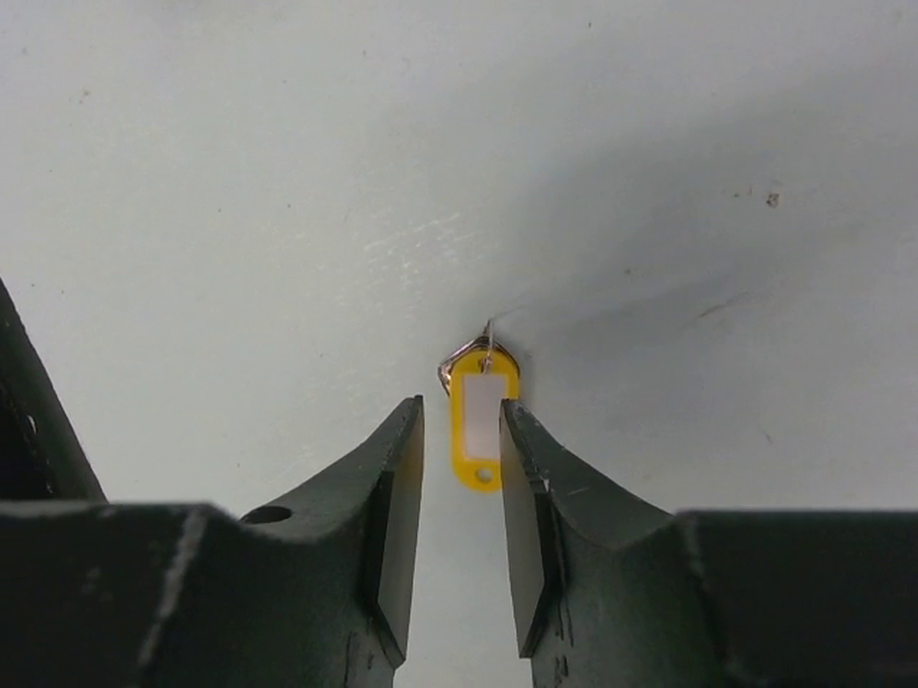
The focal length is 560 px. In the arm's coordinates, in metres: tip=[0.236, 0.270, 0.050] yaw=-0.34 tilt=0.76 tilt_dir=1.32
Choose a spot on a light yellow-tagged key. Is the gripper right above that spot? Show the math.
Light yellow-tagged key: pixel (479, 376)
Spot straight below the gripper: (469, 389)
Gap right in the picture ≈ 0.003 m
Gap up in the picture ≈ 0.004 m
Picture right, in the arm's axes = (cos(yaw), sin(yaw)) = (cos(-0.34), sin(-0.34)) = (0.943, -0.333)
Picture up, in the arm's axes = (-sin(yaw), cos(yaw)) = (0.333, 0.943)
Move = gap right × picture right + gap up × picture up = 0.003 × (0.943, -0.333) + 0.004 × (0.333, 0.943) = (0.004, 0.003) m
New position = tip + move = (0.236, 0.270) + (0.004, 0.003) = (0.240, 0.273) m
Distance to move = √(0.004² + 0.003²) = 0.005 m
Lined up (within 0.02 m)? 0.005 < 0.02, so yes
